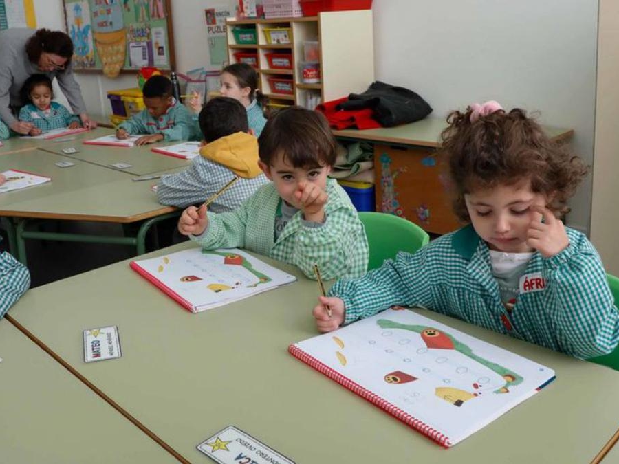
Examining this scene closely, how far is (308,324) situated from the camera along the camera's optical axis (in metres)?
1.31

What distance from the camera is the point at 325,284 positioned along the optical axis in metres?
1.53

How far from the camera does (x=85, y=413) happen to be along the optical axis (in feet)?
3.41

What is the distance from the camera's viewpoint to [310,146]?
1637 mm

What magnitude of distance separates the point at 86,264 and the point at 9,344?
2.56m

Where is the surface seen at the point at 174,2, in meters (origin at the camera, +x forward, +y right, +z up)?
(5.44, -1.12, 1.90)

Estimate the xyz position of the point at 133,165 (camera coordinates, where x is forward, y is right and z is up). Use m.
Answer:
(3.04, -0.82, 0.31)

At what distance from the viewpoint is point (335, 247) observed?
1528 mm

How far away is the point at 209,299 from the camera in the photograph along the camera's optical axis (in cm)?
143

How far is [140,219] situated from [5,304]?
0.91 m

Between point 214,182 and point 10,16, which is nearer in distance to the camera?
point 214,182

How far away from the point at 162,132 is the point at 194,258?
2.20m

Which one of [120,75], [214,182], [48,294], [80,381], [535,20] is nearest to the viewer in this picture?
[80,381]

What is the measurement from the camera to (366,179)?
396 cm

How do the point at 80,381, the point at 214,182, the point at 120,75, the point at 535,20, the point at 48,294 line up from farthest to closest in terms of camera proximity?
the point at 120,75
the point at 535,20
the point at 214,182
the point at 48,294
the point at 80,381

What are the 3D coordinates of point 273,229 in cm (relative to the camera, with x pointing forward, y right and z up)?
(177, -10, 1)

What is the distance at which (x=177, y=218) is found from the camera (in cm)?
272

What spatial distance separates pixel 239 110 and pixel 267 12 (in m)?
1.85

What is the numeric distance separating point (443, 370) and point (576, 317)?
23 cm

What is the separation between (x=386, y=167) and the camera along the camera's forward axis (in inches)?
149

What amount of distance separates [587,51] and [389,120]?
1058mm

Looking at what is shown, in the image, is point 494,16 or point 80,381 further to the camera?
point 494,16

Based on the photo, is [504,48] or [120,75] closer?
[504,48]
